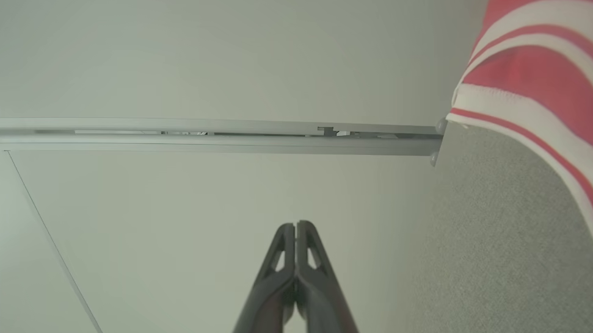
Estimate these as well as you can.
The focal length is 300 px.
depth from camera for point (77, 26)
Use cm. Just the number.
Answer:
62.1
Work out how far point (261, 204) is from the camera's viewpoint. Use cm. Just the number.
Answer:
76.4
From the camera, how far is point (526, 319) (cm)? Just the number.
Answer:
19.1
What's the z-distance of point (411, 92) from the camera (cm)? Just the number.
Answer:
63.5
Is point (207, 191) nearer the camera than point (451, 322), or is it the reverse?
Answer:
point (451, 322)
